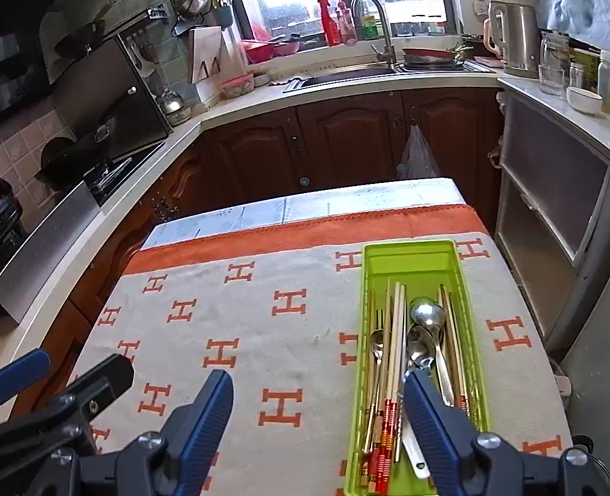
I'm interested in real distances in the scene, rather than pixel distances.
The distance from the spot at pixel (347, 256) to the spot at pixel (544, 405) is 0.33 m.
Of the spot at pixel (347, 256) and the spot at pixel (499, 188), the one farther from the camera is the spot at pixel (499, 188).
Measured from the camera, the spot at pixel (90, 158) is 0.79 m away.
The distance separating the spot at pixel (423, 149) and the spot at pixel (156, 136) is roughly 0.94 m.
